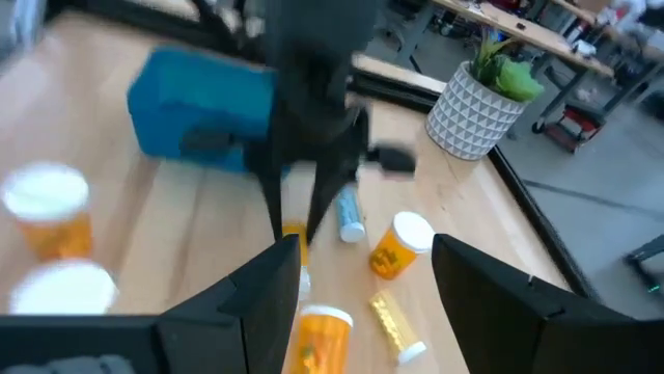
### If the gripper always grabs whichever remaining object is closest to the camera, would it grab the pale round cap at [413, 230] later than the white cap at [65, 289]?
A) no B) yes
B)

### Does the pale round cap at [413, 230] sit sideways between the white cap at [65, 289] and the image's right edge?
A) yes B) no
A)

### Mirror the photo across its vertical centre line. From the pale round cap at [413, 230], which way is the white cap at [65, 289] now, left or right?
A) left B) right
B)

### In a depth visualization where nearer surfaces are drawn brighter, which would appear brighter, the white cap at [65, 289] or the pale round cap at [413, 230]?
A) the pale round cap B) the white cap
B)

